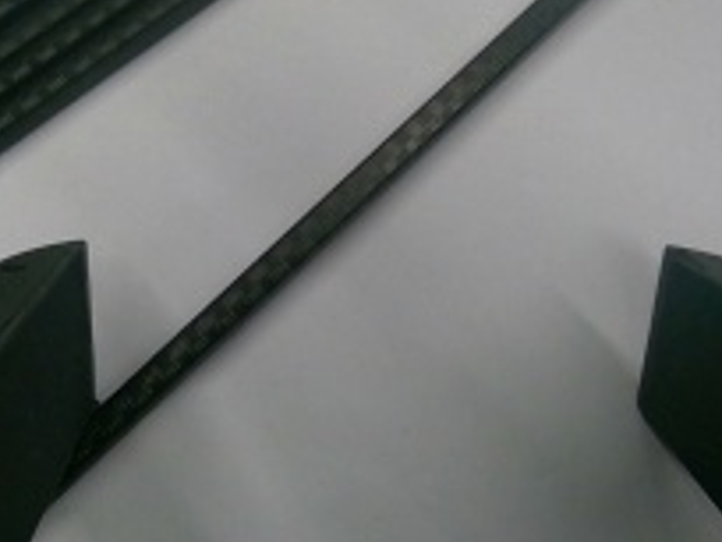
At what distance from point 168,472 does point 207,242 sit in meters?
0.033

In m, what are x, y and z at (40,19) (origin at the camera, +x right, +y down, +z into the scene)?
(-0.052, -0.041, 0.119)

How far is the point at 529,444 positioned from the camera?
0.108 m

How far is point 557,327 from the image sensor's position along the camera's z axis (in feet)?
0.371

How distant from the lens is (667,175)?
0.123 metres

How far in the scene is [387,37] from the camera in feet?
0.418

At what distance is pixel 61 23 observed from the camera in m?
0.120

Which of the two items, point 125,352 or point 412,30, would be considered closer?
point 125,352

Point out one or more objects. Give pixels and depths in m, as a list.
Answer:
- single black rod [536,19]: 0.130 m

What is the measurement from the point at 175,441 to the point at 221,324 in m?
0.017

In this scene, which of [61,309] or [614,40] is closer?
[61,309]

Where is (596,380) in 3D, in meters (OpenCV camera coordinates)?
(0.032, 0.015, 0.111)

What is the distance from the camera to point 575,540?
0.342 ft

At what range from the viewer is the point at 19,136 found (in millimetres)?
115

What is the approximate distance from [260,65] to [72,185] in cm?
3.6

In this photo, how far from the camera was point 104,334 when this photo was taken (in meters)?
0.107

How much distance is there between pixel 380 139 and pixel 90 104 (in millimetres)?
47

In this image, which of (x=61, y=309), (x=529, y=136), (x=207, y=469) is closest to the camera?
(x=61, y=309)
